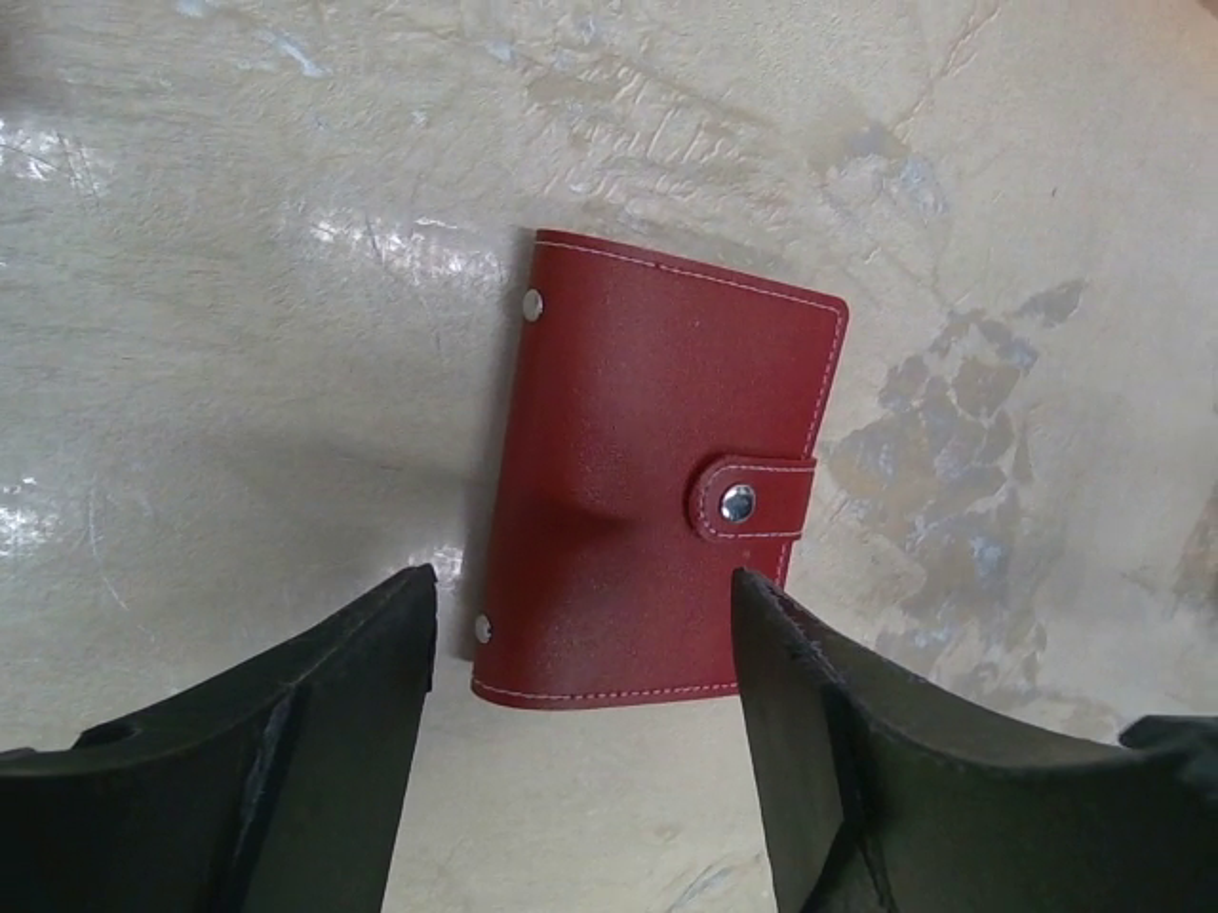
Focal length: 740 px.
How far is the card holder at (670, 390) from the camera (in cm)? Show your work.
True size: about 10.3 cm
Opposite edges: (603, 707), (695, 264)
Apparent size = sqrt((695 - 603)^2 + (707 - 264)^2) = 452 px
Depth = focal length * true size / apparent size = 740 * 10.3 / 452 = 16.9 cm
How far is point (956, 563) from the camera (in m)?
0.255
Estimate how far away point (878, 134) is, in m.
0.193
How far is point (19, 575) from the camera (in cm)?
13.3
